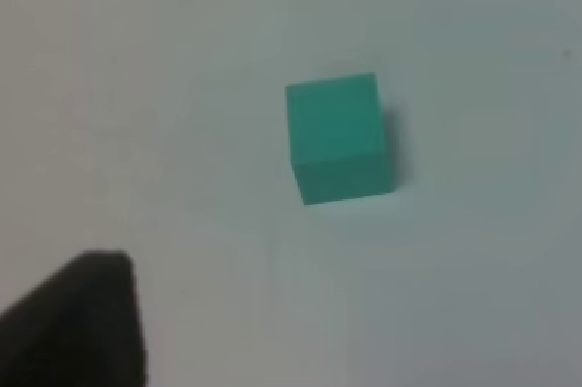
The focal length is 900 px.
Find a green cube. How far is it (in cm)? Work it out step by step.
Pixel: (340, 158)
Edge pixels: (328, 79), (345, 198)
Span in pixels = sqrt((345 - 328)^2 + (198 - 79)^2) = 120 px
True span: about 5.3 cm
Depth = focal length * true span / span in pixels = 900 * 5.3 / 120 = 39.8 cm
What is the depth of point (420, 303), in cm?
37.7
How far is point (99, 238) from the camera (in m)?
0.40
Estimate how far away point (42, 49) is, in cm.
46.3
